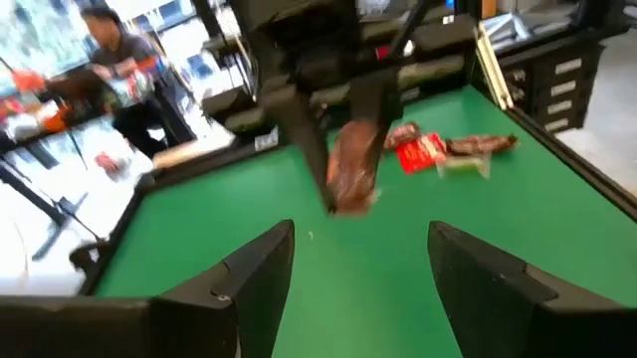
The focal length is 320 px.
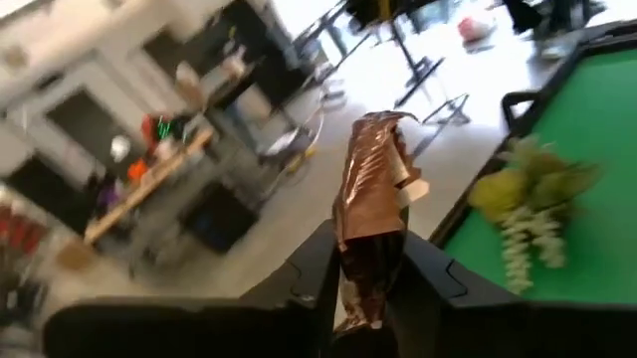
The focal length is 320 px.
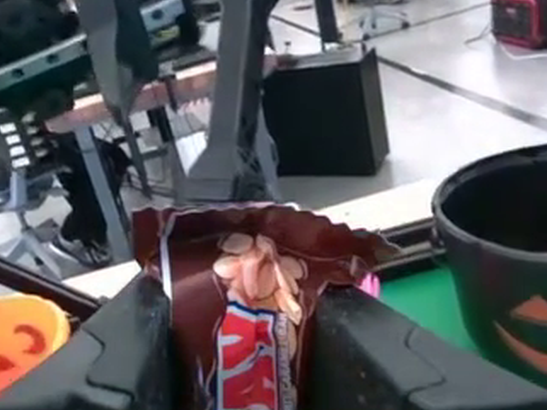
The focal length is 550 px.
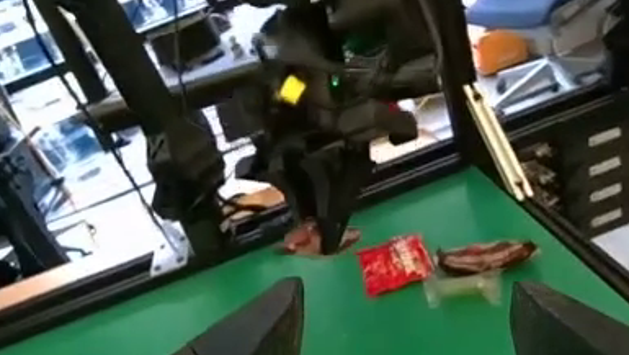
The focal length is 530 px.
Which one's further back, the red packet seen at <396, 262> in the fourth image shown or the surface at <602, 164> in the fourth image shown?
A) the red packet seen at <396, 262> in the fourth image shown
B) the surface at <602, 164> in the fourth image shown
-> B
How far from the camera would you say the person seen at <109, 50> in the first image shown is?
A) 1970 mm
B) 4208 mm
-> A
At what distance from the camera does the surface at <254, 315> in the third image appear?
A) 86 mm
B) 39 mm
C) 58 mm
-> A
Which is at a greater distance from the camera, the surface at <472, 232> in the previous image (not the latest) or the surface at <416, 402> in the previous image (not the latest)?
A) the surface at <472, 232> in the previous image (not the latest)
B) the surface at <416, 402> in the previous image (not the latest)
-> A
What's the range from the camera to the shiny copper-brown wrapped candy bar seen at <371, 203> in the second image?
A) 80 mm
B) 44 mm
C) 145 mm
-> A
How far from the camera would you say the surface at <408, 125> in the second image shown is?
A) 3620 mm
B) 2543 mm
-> B
